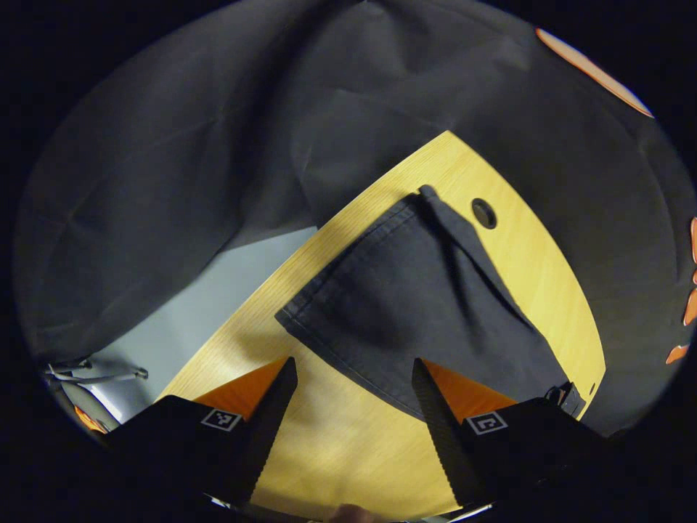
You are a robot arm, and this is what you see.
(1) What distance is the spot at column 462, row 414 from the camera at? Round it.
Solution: 7 cm
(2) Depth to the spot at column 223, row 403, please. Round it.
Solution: 8 cm
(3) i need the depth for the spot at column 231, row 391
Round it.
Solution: 9 cm
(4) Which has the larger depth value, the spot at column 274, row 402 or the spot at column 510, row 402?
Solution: The spot at column 274, row 402
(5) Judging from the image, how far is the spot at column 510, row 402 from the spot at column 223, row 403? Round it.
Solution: 13 cm
